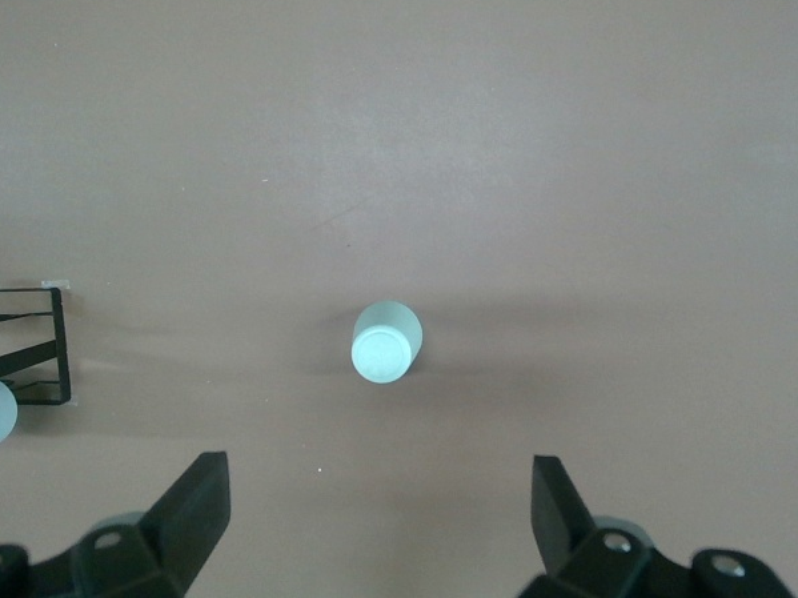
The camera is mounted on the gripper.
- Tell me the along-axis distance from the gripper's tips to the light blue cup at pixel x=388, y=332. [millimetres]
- 311mm.
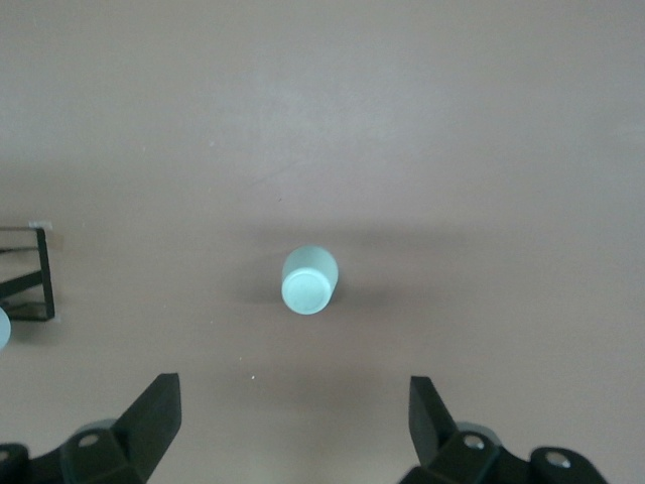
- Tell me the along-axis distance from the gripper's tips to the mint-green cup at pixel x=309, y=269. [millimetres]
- 279mm.
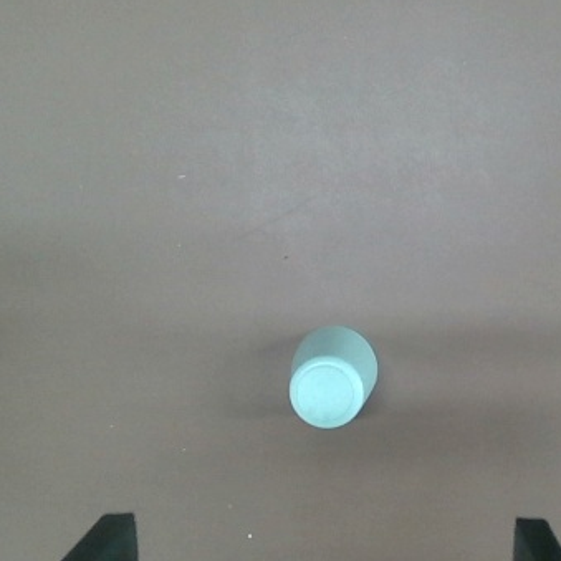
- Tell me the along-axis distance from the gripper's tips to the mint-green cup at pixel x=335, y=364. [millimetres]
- 313mm.
